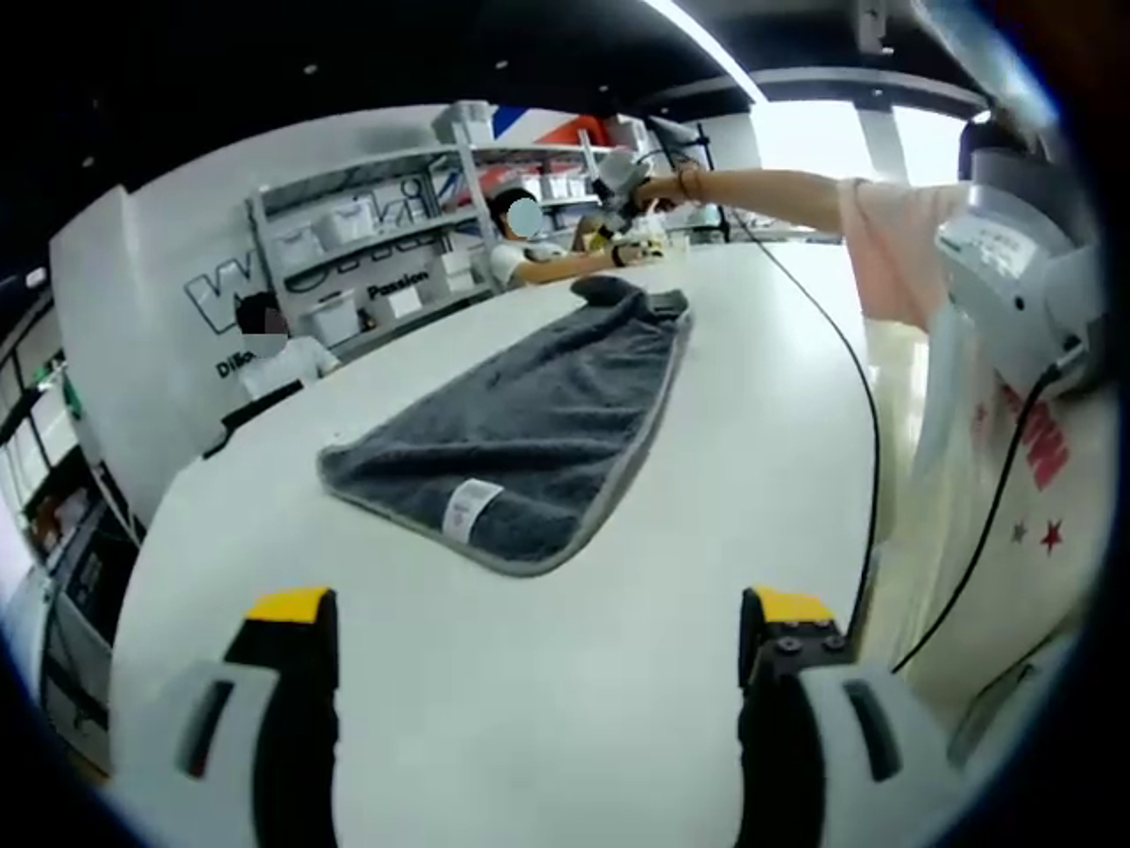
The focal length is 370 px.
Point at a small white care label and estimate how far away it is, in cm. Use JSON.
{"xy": [472, 493], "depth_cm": 26.9}
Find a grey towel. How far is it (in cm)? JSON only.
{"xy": [551, 423], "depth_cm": 34.4}
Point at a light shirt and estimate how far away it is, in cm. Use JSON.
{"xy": [304, 361], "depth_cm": 146.8}
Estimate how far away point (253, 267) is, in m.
1.86
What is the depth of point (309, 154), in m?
1.96
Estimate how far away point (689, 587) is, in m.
0.18
